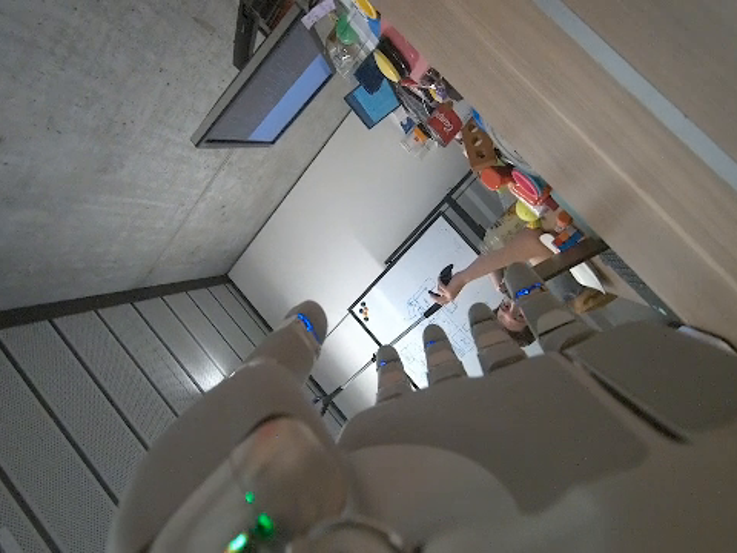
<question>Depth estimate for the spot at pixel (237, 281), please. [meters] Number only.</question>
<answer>2.703</answer>
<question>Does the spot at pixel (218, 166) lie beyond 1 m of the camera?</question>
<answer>yes</answer>
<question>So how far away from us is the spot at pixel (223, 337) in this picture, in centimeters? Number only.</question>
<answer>220.2</answer>
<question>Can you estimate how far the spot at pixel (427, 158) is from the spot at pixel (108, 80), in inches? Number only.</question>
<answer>65.7</answer>
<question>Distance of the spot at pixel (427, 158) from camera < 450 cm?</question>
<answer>yes</answer>
